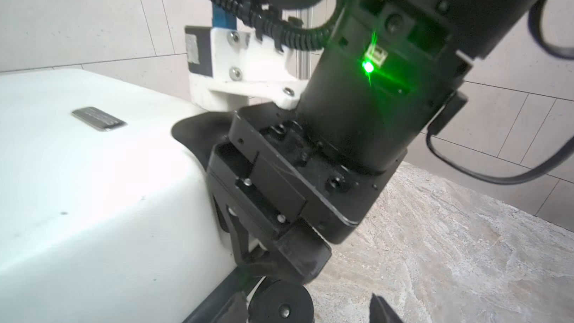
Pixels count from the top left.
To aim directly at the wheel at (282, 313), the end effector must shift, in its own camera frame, down.
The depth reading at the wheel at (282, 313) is 233mm.
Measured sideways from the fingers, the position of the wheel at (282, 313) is 22mm to the left.
